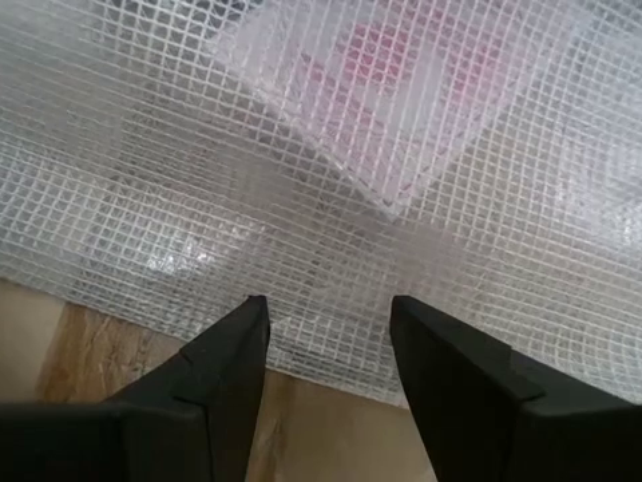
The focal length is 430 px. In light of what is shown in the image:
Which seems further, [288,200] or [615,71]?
[615,71]

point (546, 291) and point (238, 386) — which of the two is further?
point (546, 291)

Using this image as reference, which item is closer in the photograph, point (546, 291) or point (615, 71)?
point (546, 291)

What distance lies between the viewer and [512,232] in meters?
0.121

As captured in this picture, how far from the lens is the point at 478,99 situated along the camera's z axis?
130 mm

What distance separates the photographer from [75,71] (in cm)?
11.1

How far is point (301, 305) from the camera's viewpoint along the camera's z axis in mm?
109

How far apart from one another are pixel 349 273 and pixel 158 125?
6.4 centimetres

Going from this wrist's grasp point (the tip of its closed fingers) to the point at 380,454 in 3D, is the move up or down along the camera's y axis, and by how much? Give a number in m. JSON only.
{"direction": "down", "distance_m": 0.030}

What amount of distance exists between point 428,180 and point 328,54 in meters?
0.046

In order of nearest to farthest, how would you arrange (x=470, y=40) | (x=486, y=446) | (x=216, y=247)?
1. (x=486, y=446)
2. (x=216, y=247)
3. (x=470, y=40)

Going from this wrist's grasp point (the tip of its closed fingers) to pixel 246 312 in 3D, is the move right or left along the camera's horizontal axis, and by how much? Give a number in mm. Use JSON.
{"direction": "left", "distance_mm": 19}

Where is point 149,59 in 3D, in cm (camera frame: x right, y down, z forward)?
(-4.6, -4.9, 11.4)

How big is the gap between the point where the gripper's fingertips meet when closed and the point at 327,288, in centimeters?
0.8

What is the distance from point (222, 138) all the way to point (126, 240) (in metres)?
0.036

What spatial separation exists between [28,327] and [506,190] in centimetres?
12.8

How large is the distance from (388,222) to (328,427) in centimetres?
5.4

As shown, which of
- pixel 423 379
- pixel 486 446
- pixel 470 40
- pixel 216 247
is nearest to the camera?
pixel 486 446

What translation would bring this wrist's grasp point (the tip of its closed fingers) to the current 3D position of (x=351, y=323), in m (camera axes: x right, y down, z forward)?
(0.004, 0.001, 0.000)

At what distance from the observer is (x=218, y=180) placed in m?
0.113

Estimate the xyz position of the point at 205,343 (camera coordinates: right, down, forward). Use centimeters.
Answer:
(-2.0, 1.8, 7.5)

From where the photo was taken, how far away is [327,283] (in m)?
0.111

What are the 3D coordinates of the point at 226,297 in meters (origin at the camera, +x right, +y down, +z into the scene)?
(-0.023, 0.014, 0.106)

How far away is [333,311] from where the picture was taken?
11.0 cm

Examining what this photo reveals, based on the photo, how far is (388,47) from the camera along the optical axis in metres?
0.128

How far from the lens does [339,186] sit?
0.383 feet

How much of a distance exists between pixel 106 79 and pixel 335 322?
8.8 cm
